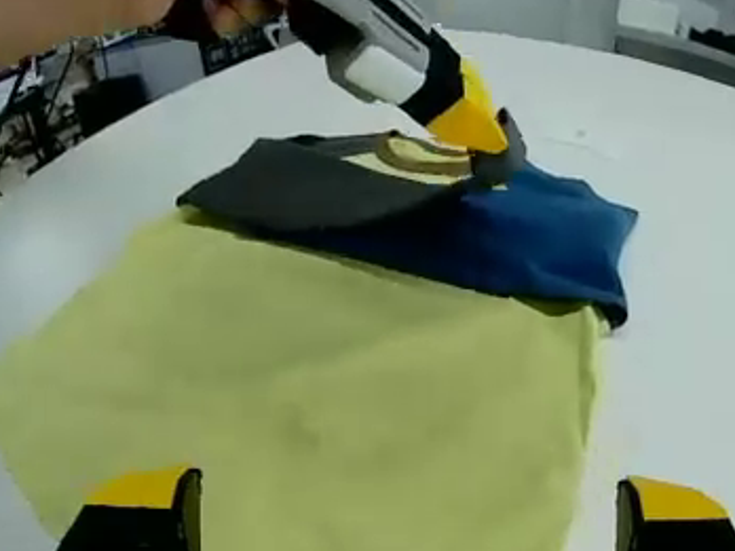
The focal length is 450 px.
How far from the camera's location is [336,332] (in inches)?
9.77

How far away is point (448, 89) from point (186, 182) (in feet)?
1.067

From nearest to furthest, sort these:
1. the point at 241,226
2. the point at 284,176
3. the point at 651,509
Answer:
the point at 651,509 → the point at 241,226 → the point at 284,176

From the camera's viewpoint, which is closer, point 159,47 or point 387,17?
point 387,17

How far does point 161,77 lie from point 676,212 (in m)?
2.491

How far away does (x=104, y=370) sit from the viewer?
0.239 metres

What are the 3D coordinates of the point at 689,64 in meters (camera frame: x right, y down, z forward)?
(1.407, -0.952, 1.423)

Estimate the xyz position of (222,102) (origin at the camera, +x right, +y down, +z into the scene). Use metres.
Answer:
(-0.232, -0.272, 0.640)

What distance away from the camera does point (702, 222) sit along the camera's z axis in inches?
11.84

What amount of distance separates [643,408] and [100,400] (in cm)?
30.0

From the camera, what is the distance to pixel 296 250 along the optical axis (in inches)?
12.24

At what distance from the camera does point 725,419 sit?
17.0 cm

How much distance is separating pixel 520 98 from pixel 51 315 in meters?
0.588

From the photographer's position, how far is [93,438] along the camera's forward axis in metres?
0.202

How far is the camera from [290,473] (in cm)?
18.4

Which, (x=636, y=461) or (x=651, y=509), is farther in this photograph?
(x=636, y=461)

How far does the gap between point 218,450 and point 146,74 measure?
2571mm

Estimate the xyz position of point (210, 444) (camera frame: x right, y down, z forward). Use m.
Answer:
(-0.079, 0.083, 0.199)

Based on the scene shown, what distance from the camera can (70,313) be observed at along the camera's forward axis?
0.932 feet

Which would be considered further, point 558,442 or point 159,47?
point 159,47

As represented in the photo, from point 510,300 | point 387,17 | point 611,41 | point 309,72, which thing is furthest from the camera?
point 611,41

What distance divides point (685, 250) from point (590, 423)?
18.6 cm

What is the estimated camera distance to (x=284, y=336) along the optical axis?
24.9 centimetres
